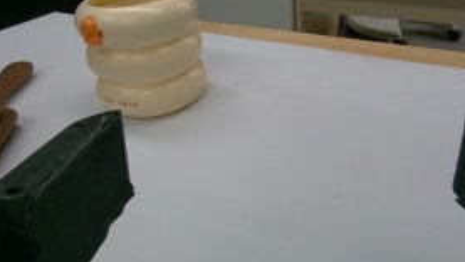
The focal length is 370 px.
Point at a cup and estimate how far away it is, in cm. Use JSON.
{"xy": [136, 19], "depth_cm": 27.6}
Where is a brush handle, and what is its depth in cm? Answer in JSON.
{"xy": [14, 73], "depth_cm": 38.9}
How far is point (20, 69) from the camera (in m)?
0.397
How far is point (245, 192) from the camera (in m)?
0.237
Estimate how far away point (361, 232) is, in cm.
20.3
